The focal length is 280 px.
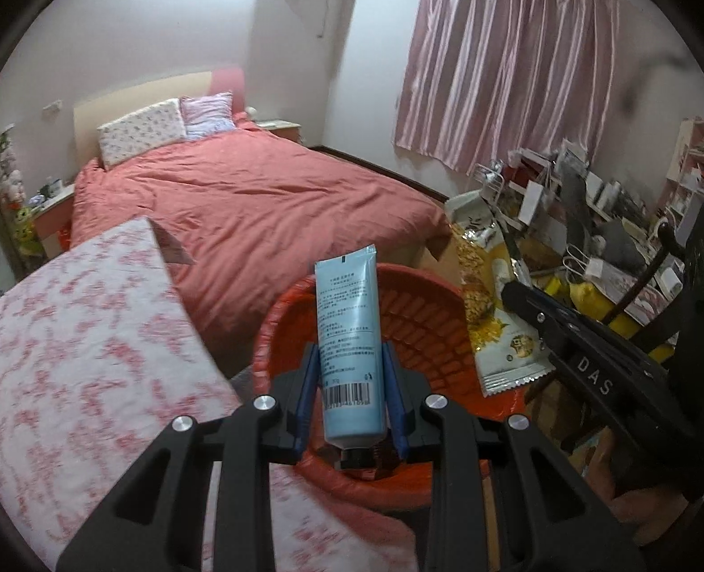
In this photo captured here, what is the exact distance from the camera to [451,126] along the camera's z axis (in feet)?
6.327

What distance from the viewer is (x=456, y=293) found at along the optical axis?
1.068 ft

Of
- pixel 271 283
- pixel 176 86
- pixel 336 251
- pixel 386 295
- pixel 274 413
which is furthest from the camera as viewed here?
pixel 176 86

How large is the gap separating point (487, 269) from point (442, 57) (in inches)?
97.67

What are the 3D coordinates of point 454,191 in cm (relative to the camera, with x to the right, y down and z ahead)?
(93.4, -86.3, 227.9)

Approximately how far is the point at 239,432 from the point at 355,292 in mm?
81

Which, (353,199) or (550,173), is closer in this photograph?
(353,199)

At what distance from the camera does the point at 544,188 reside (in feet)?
4.344

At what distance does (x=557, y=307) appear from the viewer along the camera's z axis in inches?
5.04

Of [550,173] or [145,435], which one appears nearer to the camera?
[145,435]

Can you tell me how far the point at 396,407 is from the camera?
8.1 centimetres

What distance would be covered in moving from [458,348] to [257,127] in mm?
2167

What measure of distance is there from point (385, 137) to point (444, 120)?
27.13 inches

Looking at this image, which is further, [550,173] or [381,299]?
[550,173]

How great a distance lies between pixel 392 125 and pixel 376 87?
457 millimetres

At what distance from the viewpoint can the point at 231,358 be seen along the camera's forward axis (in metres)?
0.609

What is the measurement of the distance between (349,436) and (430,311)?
287 millimetres

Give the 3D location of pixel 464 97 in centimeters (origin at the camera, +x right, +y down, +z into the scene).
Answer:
(92.4, -154.1, 172.2)

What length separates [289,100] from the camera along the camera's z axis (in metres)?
2.297

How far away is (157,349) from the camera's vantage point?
203 mm

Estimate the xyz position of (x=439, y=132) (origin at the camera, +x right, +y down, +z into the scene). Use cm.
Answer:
(76.7, -134.9, 205.6)

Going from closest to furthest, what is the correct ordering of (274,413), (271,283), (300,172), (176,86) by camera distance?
1. (274,413)
2. (271,283)
3. (300,172)
4. (176,86)

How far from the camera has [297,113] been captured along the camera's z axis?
2.470 metres
